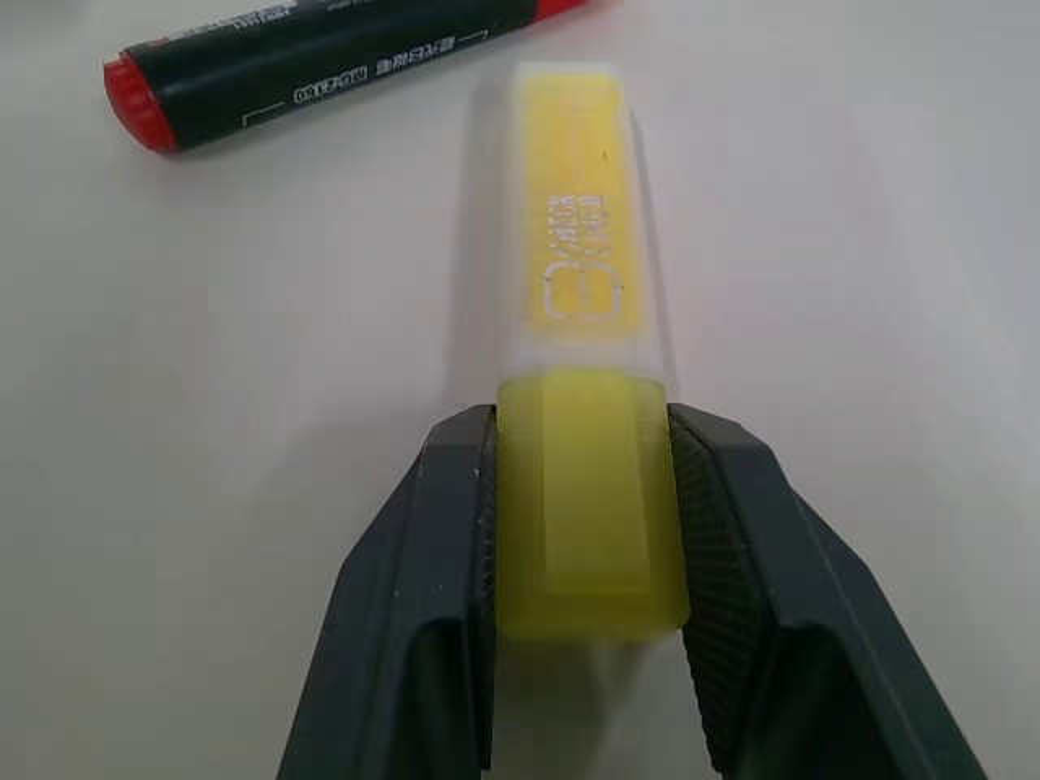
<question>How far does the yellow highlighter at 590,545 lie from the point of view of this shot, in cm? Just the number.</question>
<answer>7.6</answer>
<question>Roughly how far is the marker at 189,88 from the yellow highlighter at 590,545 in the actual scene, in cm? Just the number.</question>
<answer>10.6</answer>
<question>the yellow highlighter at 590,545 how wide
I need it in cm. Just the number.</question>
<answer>2.3</answer>
